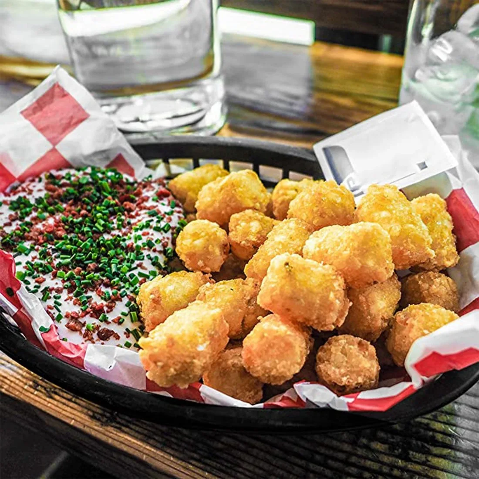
- est. distance the spot at pixel <283, 375> to the breaded fried nugget at pixel <183, 345> (m): 0.035
- the spot at pixel <252, 221> / the spot at pixel <302, 321> distance (m): 0.067
- the spot at pixel <252, 221> vs the spot at pixel <302, 321> closest: spot at pixel <302, 321>
- the spot at pixel <283, 375> depth estimate (m): 0.304
- the breaded fried nugget at pixel <183, 345> depth from viewpoint (m): 0.303
